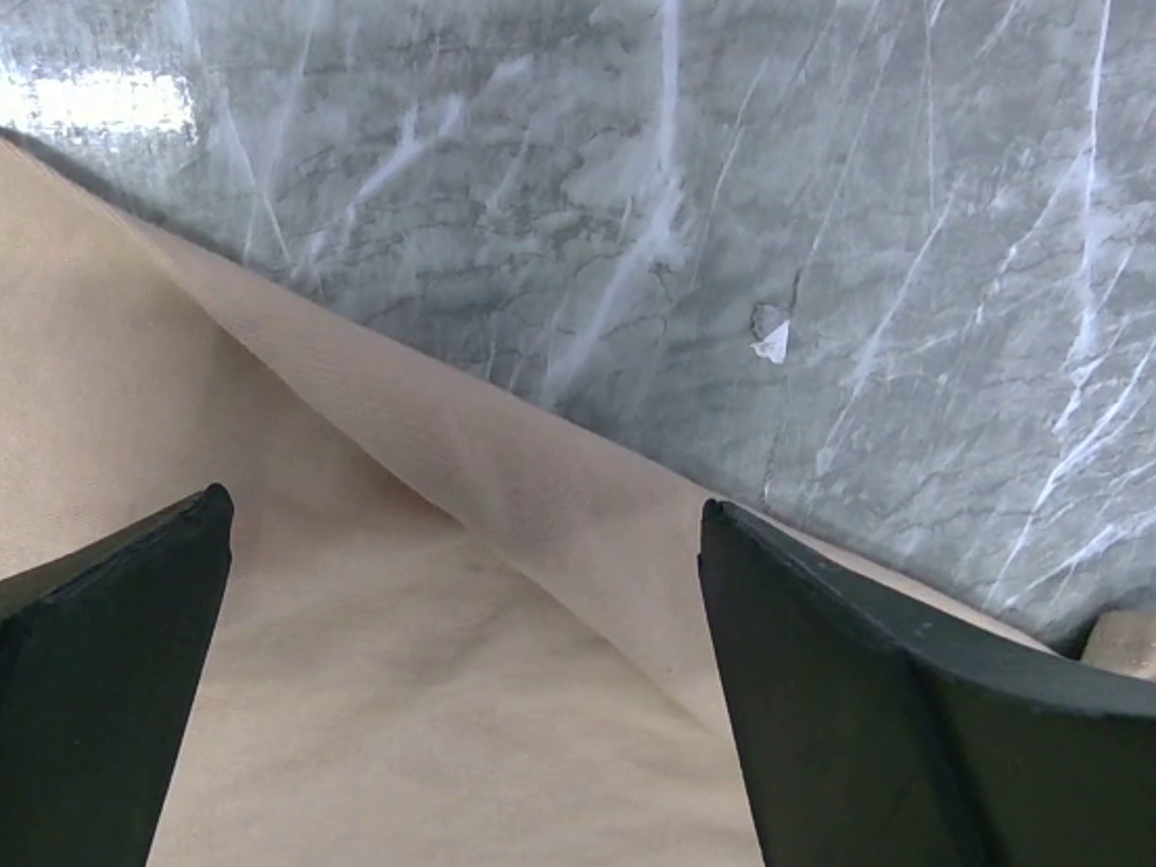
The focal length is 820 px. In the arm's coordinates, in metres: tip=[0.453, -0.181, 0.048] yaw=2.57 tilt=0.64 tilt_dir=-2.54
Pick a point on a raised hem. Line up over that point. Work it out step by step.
Raised hem: pixel (458, 435)
Where the gripper would land: (428, 456)
Error right in the picture ≈ 0.006 m
Error up in the picture ≈ 0.005 m
Picture right, in the arm's axes = (cos(yaw), sin(yaw)) = (cos(2.57), sin(2.57)) = (-0.841, 0.541)
Picture up, in the arm's axes = (-sin(yaw), cos(yaw)) = (-0.541, -0.841)
Move = error right × picture right + error up × picture up = 0.006 × (-0.841, 0.541) + 0.005 × (-0.541, -0.841) = (-0.008, -0.001) m
New position = tip + move = (0.453, -0.181) + (-0.008, -0.001) = (0.445, -0.182) m
Length of the move = √((-0.008)² + (-0.001)²) = 0.008 m
Lined up already (within 0.02 m)? 0.008 < 0.02, so yes
